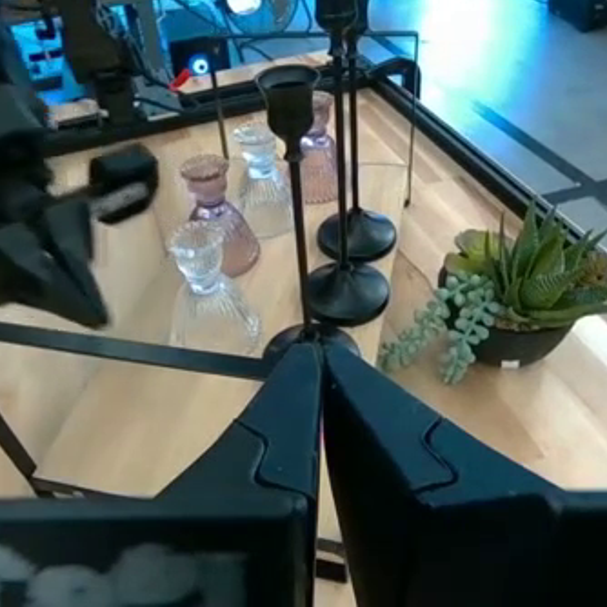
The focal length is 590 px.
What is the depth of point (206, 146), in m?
0.784
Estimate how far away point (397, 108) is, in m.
0.816
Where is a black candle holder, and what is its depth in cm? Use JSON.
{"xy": [286, 82], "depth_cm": 37.1}
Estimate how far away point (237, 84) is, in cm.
89.2
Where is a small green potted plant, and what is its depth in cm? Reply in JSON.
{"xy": [524, 282], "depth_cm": 39.3}
